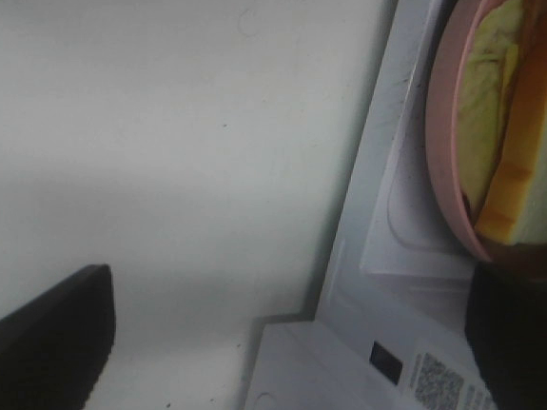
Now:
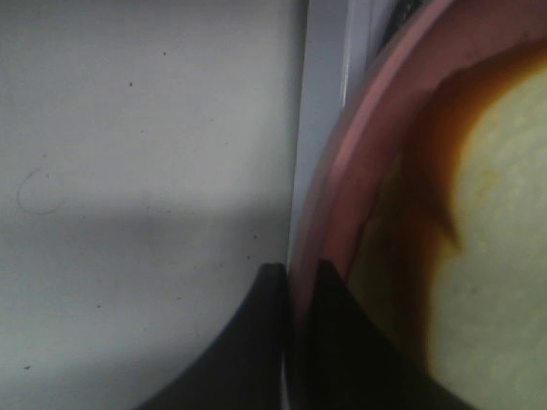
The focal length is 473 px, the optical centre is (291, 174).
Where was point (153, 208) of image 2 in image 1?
[304, 45]
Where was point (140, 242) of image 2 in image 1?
[294, 64]
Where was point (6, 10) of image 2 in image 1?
out of view
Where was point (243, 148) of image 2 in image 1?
[358, 21]
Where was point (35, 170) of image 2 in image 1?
[251, 3]
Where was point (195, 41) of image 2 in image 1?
out of view
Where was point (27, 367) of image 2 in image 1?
[225, 121]
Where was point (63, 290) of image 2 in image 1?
[251, 81]
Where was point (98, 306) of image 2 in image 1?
[266, 97]
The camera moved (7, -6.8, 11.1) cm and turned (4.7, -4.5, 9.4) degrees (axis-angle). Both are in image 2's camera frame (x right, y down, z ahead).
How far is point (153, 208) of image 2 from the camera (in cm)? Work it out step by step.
In image 1: (304, 45)
Lens distortion: small
Without the rotation = (304, 45) rotated by (-4.7, 4.5, -9.4) degrees = (323, 82)
Shift in x = 323 − 153 = 170 px
Pixels from centre = 323 − 291 = 32 px
Depth = (focal length × move right − pixels from centre × move ahead) / shift = (473 × 7 − 32 × 11.1) / 170 = (3311 − 355.2) / 170 = 2955.8 / 170 = 17.4 cm
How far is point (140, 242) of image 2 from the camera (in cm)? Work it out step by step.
In image 1: (294, 64)
Lens distortion: small
Without the rotation = (294, 64) rotated by (-4.7, 4.5, -9.4) degrees = (316, 102)
Shift in x = 316 − 140 = 176 px
Pixels from centre = 316 − 291 = 25 px
Depth = (focal length × move right − pixels from centre × move ahead) / shift = (473 × 7 − 25 × 11.1) / 176 = (3311 − 277.5) / 176 = 3033.5 / 176 = 17.2 cm
